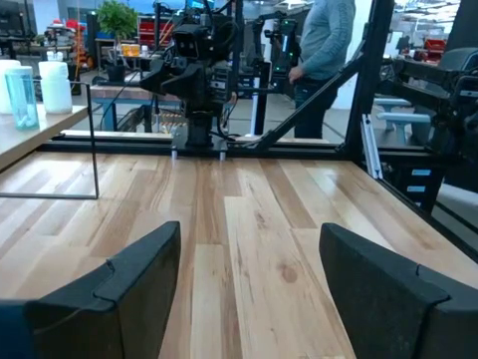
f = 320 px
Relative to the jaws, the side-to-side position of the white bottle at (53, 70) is 22.9 centimetres left.
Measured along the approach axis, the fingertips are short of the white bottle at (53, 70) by 32.7 centimetres.
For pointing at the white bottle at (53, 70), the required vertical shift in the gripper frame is up.
